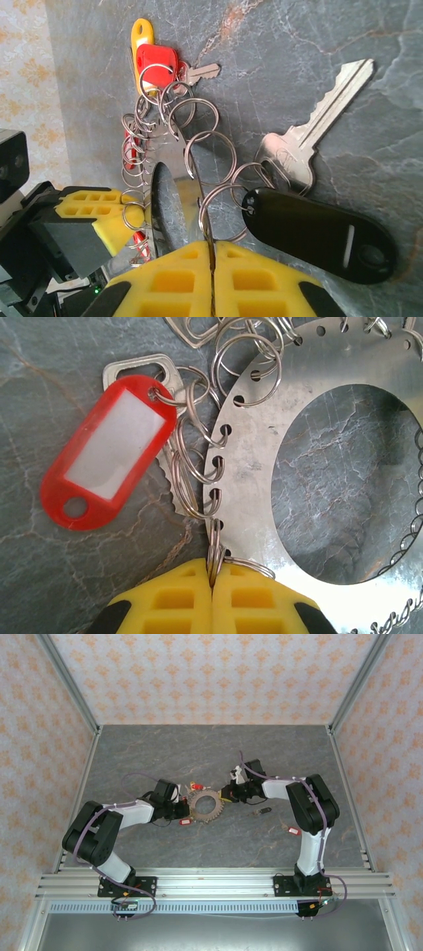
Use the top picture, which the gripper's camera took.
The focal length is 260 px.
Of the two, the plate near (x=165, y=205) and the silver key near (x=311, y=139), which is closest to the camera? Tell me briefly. Should be the silver key.
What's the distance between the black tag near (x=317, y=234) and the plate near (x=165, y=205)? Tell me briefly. Looks like 0.124 m.
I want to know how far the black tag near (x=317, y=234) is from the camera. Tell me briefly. Looks like 0.081 m.
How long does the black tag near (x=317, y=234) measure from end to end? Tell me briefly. I make the black tag near (x=317, y=234) about 0.052 m.
